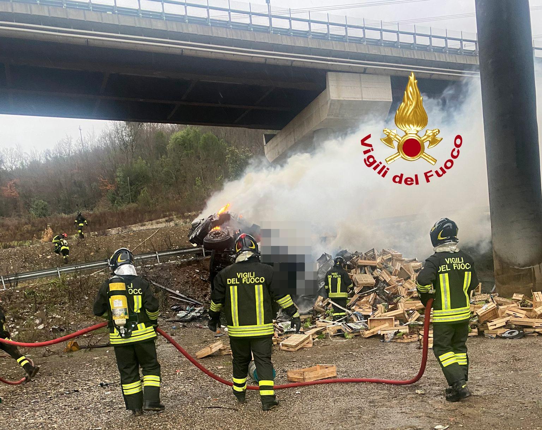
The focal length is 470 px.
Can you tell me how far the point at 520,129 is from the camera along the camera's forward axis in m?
11.0

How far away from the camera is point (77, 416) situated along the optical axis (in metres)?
5.22

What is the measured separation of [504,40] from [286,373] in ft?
31.0

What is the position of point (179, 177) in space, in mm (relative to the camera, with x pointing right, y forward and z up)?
(-8330, 42625, 3384)

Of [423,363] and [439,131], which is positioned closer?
[423,363]

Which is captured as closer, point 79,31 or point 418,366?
point 418,366

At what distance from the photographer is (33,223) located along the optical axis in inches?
1336

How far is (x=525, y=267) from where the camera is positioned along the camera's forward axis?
36.1 feet

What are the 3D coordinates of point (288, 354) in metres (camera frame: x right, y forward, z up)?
(0.31, 8.26, -2.47)

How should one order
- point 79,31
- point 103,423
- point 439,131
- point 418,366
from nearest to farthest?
point 103,423 < point 418,366 < point 79,31 < point 439,131

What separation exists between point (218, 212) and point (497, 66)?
7996 millimetres

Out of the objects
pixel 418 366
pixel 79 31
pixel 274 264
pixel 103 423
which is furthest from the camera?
pixel 79 31

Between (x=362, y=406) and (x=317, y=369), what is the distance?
1.16 metres

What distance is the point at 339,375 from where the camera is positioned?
638 cm

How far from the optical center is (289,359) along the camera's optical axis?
784cm

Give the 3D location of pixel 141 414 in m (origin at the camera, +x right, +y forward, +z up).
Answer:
(-1.40, 5.06, -2.16)

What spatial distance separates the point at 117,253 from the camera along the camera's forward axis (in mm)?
5320

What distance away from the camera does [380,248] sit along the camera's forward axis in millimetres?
15805

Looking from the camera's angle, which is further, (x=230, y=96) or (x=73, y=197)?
(x=73, y=197)

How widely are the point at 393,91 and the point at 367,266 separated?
42.3ft

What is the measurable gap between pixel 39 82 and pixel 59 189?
35.8 m

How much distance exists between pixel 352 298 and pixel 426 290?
6846 mm

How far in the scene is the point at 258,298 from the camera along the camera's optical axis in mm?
5164
